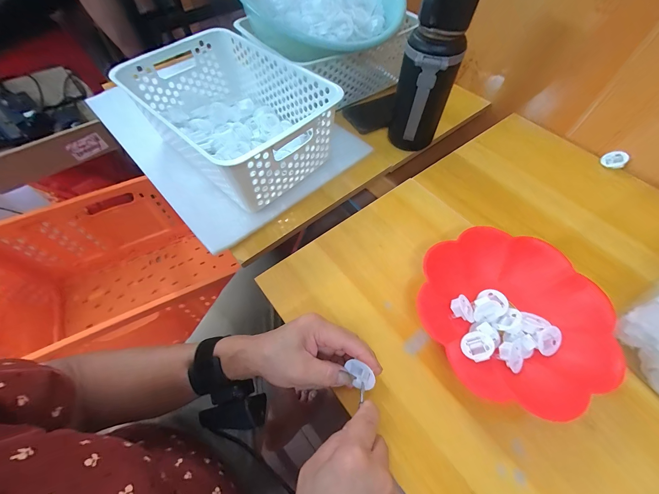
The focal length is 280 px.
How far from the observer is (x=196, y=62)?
48.4 cm

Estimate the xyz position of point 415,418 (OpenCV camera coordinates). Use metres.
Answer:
(0.090, 0.178, 0.292)

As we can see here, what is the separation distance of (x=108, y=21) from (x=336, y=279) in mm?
788

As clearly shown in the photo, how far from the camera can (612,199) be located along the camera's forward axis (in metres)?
0.435

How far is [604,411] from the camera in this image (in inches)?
11.64

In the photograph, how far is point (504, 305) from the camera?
0.332m

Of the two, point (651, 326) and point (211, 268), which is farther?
point (211, 268)

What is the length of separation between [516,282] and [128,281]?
1.019 m

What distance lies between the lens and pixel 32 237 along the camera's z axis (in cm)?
70.1

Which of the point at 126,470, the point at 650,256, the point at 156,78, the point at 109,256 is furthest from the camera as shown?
the point at 109,256

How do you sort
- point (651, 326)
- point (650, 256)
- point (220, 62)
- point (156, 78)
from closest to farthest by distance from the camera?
point (651, 326), point (650, 256), point (156, 78), point (220, 62)

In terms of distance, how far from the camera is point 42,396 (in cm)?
21.7

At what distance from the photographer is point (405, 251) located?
1.290 feet

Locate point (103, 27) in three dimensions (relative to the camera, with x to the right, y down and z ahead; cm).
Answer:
(-52.6, -51.0, 65.2)

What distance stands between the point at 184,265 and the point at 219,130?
580mm

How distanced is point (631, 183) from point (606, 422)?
0.386 metres

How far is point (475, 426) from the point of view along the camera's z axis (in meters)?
0.286

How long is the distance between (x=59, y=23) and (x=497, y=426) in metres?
1.161

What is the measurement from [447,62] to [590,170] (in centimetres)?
32.3

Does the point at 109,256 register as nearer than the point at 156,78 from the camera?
No

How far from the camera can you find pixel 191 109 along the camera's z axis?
47.9cm

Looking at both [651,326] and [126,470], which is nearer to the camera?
[126,470]

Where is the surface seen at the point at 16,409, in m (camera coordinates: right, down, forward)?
(-0.218, 0.113, 0.196)
